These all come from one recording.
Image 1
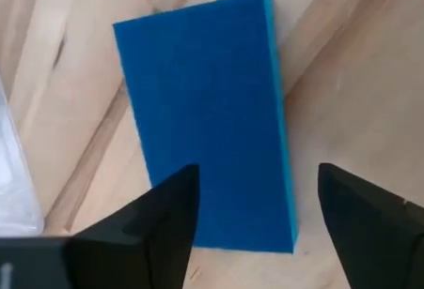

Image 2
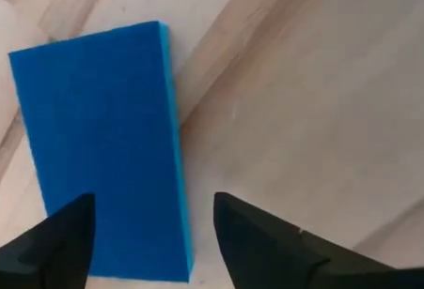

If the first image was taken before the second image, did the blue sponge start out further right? Yes.
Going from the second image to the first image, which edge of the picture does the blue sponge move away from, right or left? Left.
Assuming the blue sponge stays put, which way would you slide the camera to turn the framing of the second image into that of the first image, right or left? Left.
